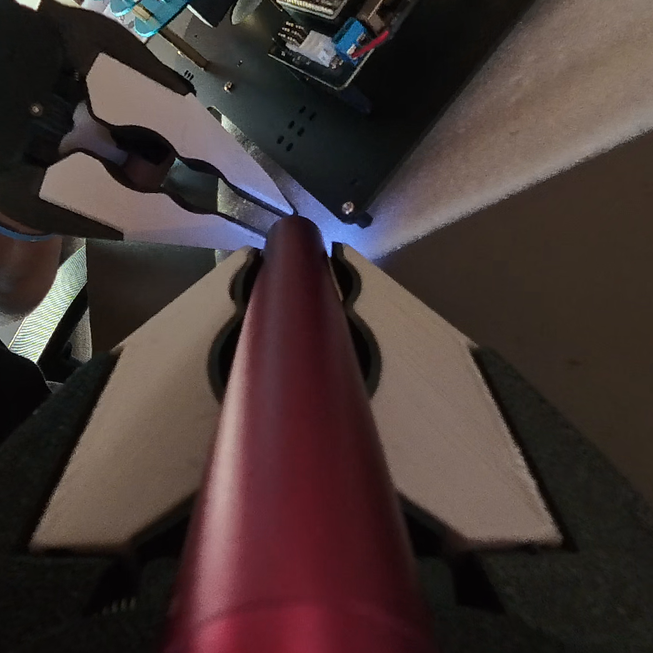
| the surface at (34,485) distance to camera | 7 centimeters. |
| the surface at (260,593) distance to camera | 5 centimeters. |
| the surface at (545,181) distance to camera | 15 centimeters. |
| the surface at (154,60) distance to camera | 19 centimeters. |
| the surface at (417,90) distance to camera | 18 centimeters. |
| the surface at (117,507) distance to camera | 7 centimeters. |
